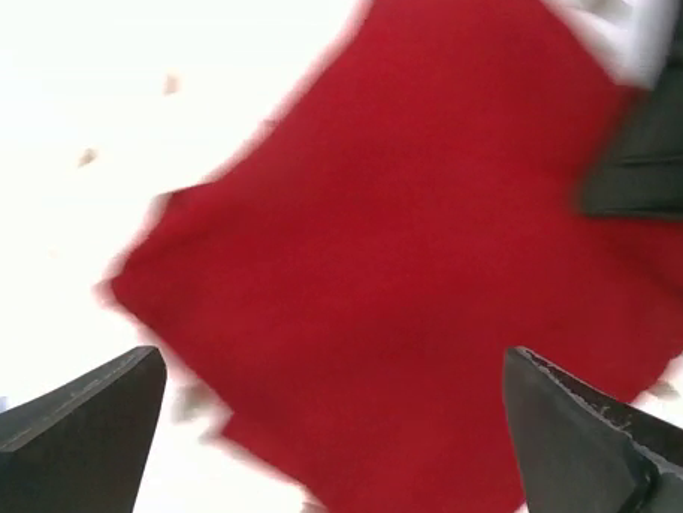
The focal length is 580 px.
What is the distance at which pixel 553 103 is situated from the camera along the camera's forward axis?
0.896 ft

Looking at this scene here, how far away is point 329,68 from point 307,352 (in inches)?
5.38

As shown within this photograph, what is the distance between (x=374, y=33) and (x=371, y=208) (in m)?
0.084

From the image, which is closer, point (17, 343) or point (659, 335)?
point (659, 335)

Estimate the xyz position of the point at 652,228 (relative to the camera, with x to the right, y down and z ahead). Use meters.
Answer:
(0.140, -0.013, 0.257)

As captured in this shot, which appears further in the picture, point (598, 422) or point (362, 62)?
point (362, 62)

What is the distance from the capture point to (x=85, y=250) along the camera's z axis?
29.7cm

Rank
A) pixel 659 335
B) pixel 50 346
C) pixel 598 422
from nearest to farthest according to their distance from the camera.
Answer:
1. pixel 598 422
2. pixel 659 335
3. pixel 50 346

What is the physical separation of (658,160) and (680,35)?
47 millimetres

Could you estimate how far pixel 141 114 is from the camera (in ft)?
0.979

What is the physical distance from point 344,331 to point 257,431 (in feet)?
0.213

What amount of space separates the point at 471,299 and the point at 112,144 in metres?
0.195

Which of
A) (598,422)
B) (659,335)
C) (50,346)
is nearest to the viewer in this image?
(598,422)

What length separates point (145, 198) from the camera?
296mm

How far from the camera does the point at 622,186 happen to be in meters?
0.239

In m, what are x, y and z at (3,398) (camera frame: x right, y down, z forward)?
(-0.171, 0.072, 0.297)

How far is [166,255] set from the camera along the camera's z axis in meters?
0.286

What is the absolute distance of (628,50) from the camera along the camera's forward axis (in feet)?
0.927

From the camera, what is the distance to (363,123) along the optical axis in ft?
0.914

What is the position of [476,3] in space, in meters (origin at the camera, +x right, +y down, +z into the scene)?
(0.064, -0.121, 0.276)

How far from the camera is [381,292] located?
27.6 centimetres

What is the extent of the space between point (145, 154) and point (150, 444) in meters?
0.192

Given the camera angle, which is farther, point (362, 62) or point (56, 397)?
point (362, 62)
